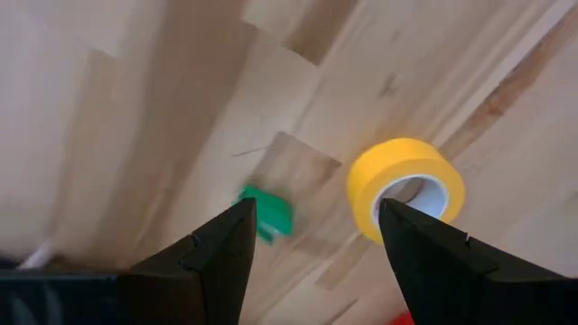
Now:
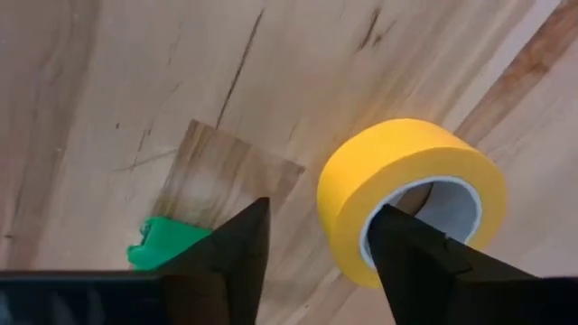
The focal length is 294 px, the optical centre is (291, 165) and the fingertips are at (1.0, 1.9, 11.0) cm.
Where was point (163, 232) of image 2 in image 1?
[253, 195]
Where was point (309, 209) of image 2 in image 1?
[341, 190]
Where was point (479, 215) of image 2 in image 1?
[446, 200]
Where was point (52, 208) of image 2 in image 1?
[192, 175]
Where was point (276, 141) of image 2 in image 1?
[327, 146]
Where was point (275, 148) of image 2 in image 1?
[326, 150]
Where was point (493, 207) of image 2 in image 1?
[456, 195]
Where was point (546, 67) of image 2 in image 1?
[501, 112]
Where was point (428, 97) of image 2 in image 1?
[422, 126]
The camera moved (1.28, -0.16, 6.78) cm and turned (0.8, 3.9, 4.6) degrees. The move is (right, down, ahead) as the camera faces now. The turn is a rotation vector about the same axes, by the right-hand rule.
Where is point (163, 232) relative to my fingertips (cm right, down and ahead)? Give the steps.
Match in image 1: (253, 195)
Lens distortion: small
With the camera's turn undone = (253, 195) rotated by (-0.8, -3.9, -4.6) degrees = (235, 203)
Shift in x = 235 - 163 = 72 px
Pixels from centre = 235 - 291 = -56 px
Depth = (focal length * move right - pixels from centre * move ahead) / shift = (294 * 1.28 - (-56) * 6.78) / 72 = (376.32 - (-379.68)) / 72 = 756 / 72 = 10.5 cm
Right of the camera = (x - centre x) * depth / focal length = (163 - 291) * 10.5 / 294 = -4.6 cm
Down from the camera = (y - centre y) * depth / focal length = (232 - 165) * 10.5 / 294 = 2.4 cm
Offset = (right, down, depth) - fingertips = (-4.6, 2.4, 10.5) - (1.0, 1.9, 11.0) = (-5.6, 0.5, -0.5) cm
If I closed now, would that point be between the fingertips? no
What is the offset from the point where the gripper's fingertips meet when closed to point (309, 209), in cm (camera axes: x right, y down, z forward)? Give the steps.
Match in image 1: (341, 190)
Lens distortion: small
With the camera's turn undone = (341, 190) rotated by (-0.8, -3.9, -4.6) degrees = (323, 191)
Shift in y = 191 - 209 = -18 px
Pixels from centre = 191 - 165 = 26 px
Depth = (focal length * move down - pixels from centre * move ahead) / shift = (294 * (-0.16) - 26 * 6.78) / (-18) = (-47.04 - 176.28) / (-18) = -223.32 / (-18) = 12.4 cm
Right of the camera = (x - centre x) * depth / focal length = (309 - 291) * 12.4 / 294 = 0.8 cm
Down from the camera = (y - centre y) * depth / focal length = (209 - 165) * 12.4 / 294 = 1.9 cm
Offset = (right, down, depth) - fingertips = (0.8, 1.9, 12.4) - (1.0, 1.9, 11.0) = (-0.2, 0.0, 1.4) cm
If I closed now, would that point be between the fingertips? maybe
